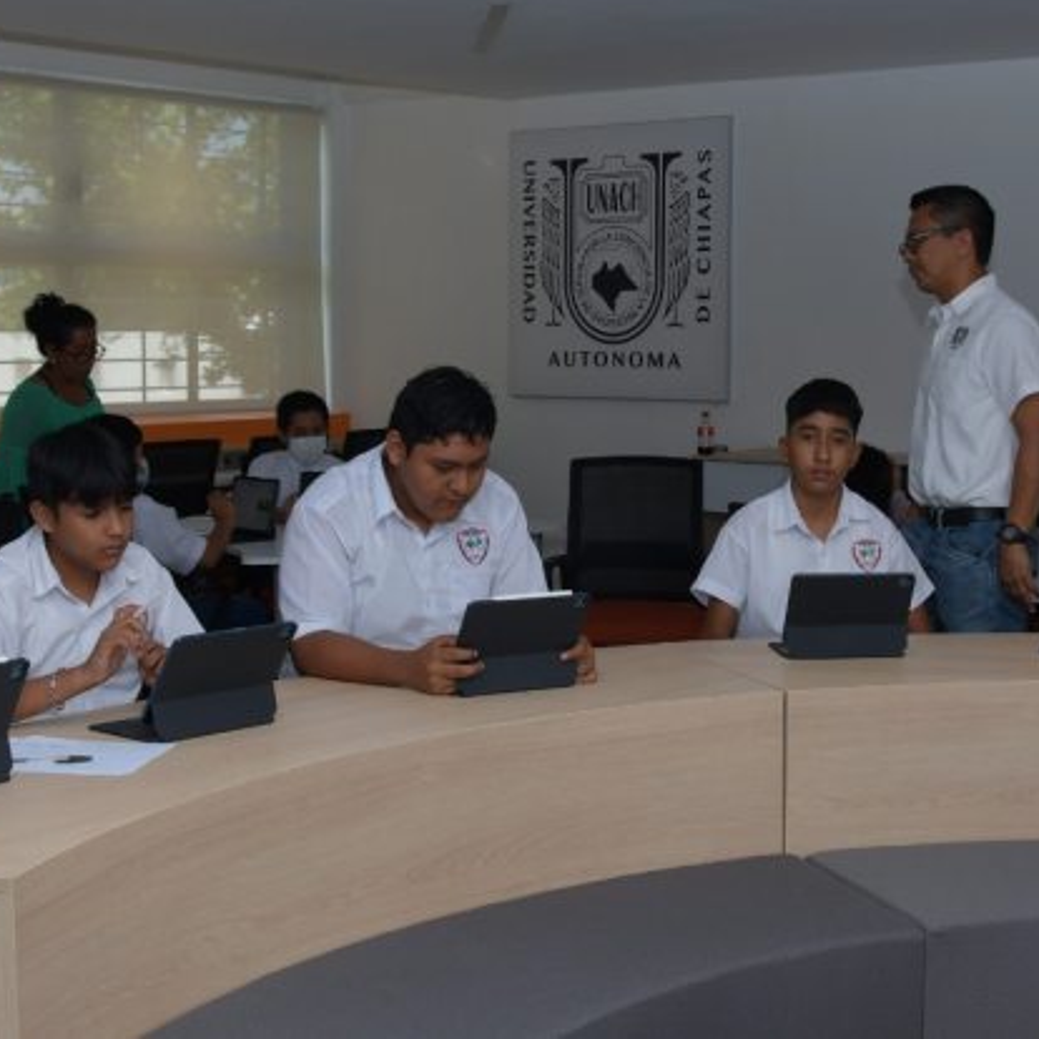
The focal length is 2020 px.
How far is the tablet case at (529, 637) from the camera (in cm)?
328.9
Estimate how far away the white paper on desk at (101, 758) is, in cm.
279.9
